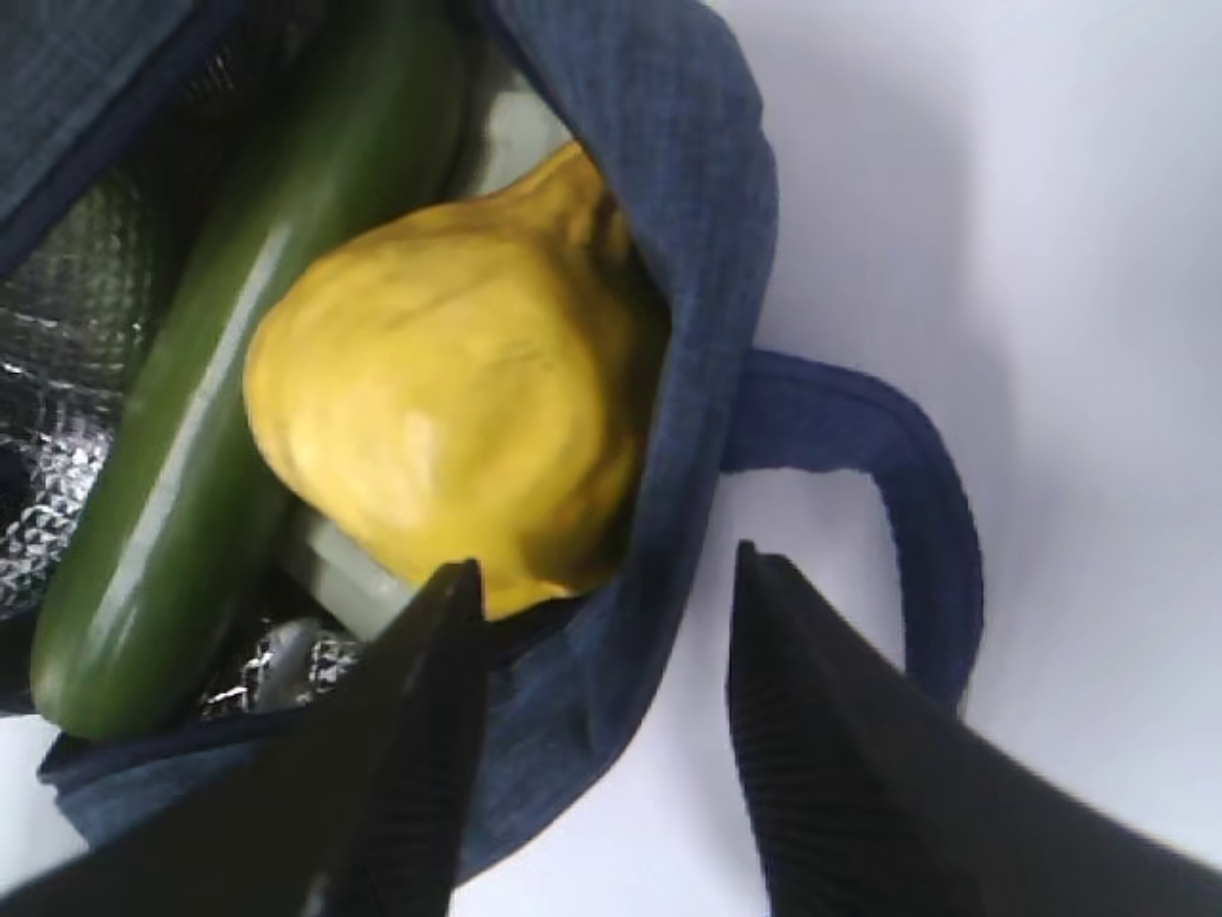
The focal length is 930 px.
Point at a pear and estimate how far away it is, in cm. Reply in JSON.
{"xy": [449, 409], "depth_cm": 12.8}
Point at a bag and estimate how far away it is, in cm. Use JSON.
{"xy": [697, 287], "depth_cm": 12.1}
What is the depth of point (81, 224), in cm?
18.5
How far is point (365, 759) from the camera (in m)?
0.07
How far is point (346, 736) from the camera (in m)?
0.08
